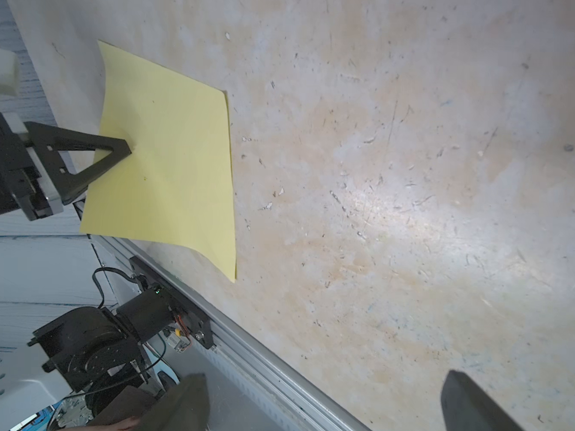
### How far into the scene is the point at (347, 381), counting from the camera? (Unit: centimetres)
27.2 centimetres

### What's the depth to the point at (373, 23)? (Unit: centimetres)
13.2 centimetres

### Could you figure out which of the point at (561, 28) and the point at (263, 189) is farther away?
the point at (263, 189)

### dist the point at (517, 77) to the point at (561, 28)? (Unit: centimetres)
1.8 centimetres

